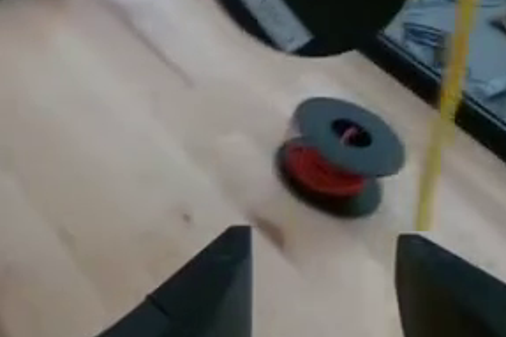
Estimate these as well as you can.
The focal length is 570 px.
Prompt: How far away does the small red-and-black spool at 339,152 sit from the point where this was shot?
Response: 30.1cm

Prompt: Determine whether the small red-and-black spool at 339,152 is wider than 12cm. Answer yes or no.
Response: No

